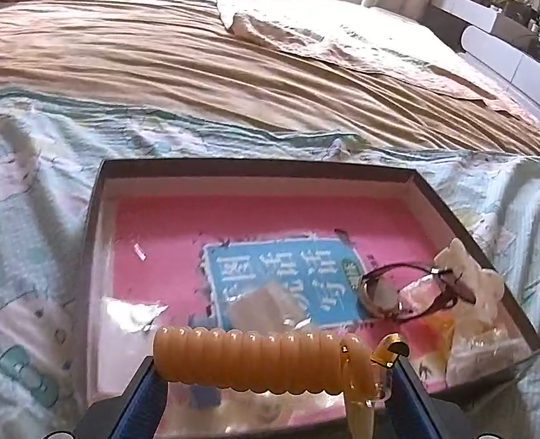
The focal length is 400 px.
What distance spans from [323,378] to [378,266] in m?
0.228

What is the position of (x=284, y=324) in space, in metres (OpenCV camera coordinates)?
(0.009, 0.061, 0.229)

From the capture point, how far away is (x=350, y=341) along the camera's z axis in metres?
0.099

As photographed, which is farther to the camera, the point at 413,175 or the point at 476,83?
the point at 476,83

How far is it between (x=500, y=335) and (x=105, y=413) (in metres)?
0.255

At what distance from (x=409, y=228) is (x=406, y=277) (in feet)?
0.242

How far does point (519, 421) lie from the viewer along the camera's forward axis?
0.220m

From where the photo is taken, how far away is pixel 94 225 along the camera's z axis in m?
0.259

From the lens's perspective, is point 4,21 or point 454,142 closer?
point 454,142

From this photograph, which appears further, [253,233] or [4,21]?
[4,21]

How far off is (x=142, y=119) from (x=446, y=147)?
42.3cm

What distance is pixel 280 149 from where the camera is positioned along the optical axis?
1.433 ft

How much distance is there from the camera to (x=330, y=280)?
29.0cm

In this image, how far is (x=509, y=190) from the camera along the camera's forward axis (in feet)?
1.509

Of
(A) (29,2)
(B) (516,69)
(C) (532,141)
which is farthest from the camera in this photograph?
(B) (516,69)

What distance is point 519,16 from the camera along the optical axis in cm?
184.2

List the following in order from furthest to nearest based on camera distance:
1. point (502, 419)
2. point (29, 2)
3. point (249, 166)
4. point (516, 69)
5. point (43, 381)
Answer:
1. point (516, 69)
2. point (29, 2)
3. point (249, 166)
4. point (502, 419)
5. point (43, 381)

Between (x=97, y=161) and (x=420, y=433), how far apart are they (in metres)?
0.369

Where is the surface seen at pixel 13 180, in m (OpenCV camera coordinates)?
(-0.240, -0.043, 0.319)

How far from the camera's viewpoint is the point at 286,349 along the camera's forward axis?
10.0cm

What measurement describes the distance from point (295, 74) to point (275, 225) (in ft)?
1.341

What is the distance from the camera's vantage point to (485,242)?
36.1cm

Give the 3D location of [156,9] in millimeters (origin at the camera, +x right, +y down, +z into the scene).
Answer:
(-300, -572, 939)
